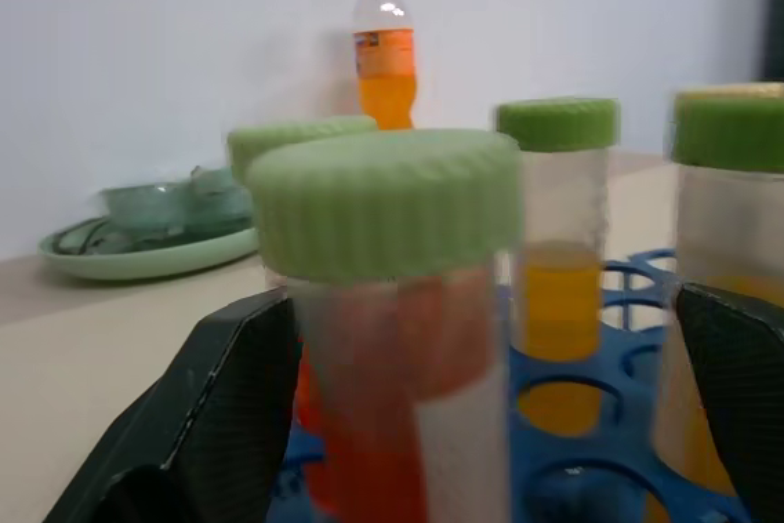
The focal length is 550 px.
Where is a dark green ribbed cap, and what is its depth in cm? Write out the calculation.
Position in the image: (559, 123)
Endpoints: (496, 124), (619, 124)
Apparent size = 619 − 496 = 123 px
Physical size ≈ 3.6 cm
Depth = focal length × physical size / apparent size = 550 × 3.6 / 123 = 16.1 cm
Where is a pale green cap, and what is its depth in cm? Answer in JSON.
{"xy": [354, 209], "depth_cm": 6.3}
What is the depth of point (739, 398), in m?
0.078
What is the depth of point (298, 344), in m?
0.091
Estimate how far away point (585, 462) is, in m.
0.126
